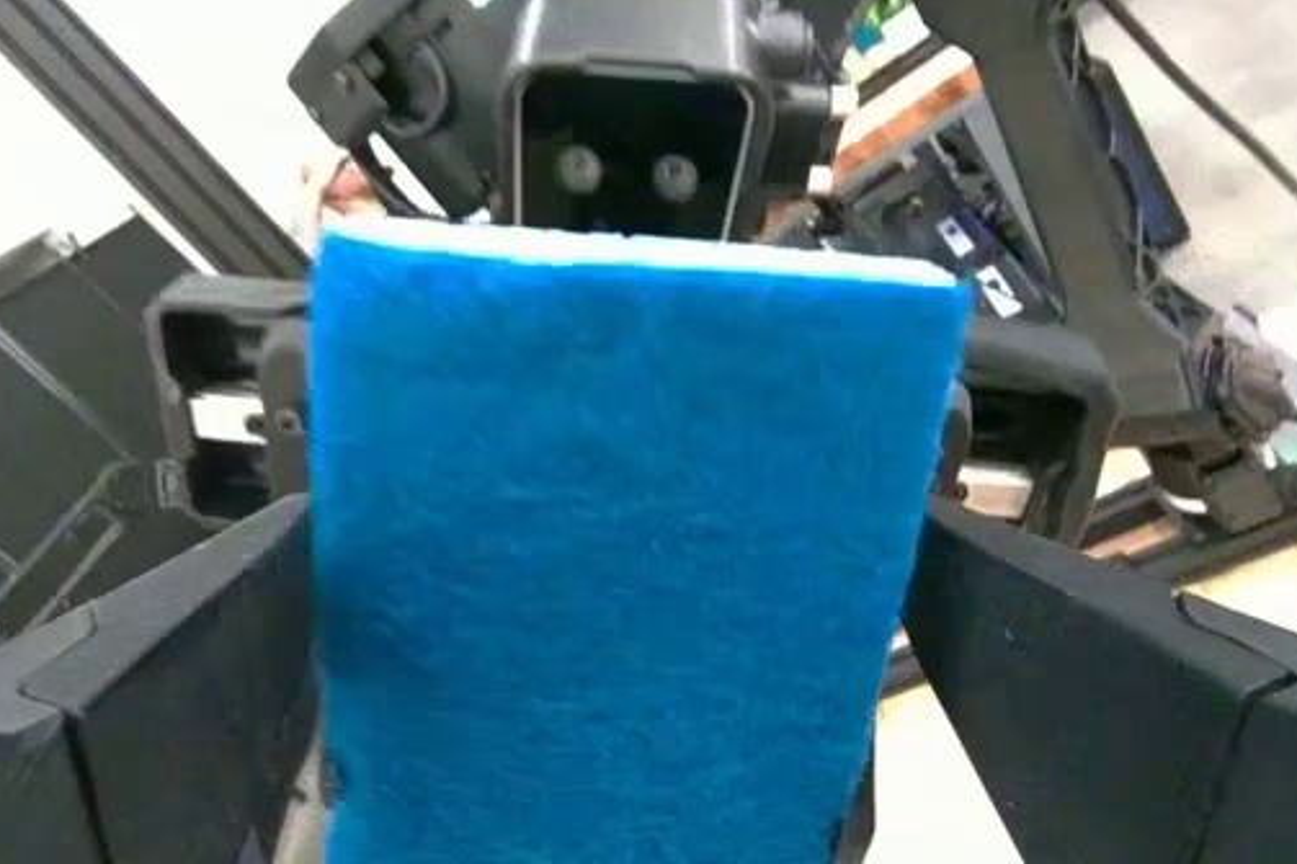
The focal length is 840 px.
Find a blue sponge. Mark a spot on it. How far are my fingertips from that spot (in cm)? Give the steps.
Where the fingertips would meet: pixel (628, 535), depth ≈ 10.9 cm
Blue sponge: pixel (630, 413), depth ≈ 8.2 cm
Forward = object depth - fingertip depth = 8.2 - 10.9 = -2.7 cm
Right of the fingertips ≈ -0.2 cm
Down from the fingertips ≈ -1.6 cm
Total distance = sqrt(forward^2 + right^2 + down^2) = sqrt((-2.7)^2 + (-0.2)^2 + (-1.6)^2) = 3.1 cm
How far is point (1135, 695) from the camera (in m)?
0.069
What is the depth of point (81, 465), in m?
2.646
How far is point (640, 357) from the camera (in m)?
0.080
